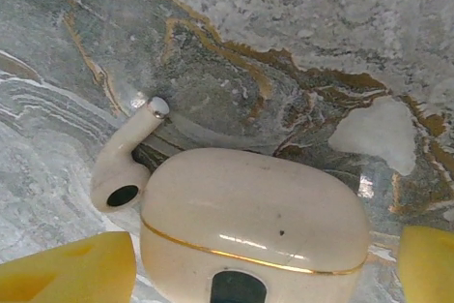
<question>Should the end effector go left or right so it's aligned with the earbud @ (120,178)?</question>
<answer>left</answer>
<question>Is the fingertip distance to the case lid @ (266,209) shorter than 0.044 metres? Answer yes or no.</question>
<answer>yes</answer>
